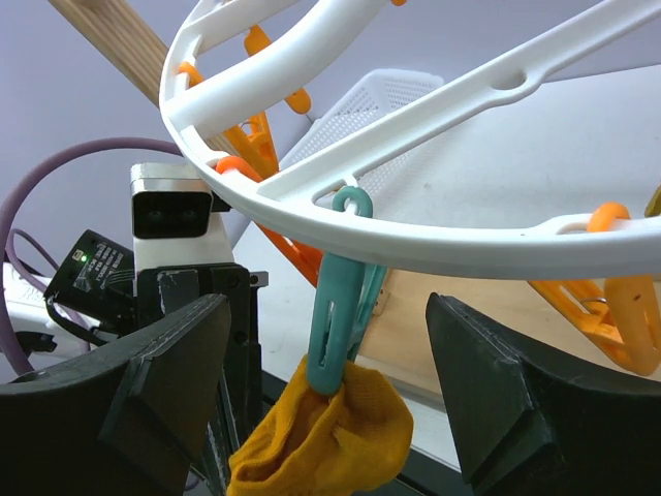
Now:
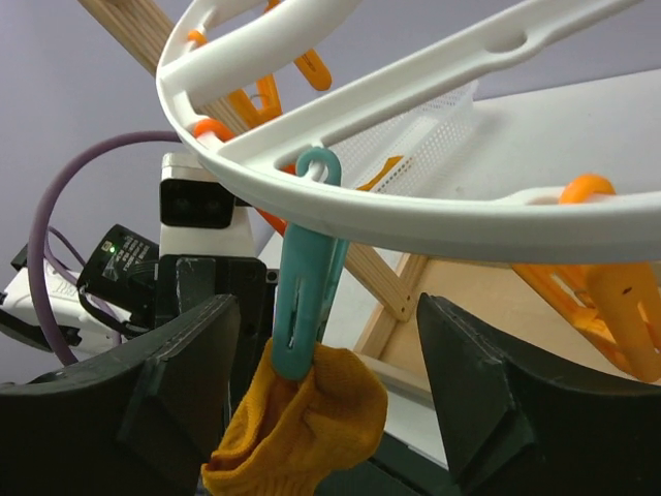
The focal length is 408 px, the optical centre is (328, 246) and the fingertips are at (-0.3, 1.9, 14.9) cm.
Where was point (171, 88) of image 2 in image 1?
[179, 123]
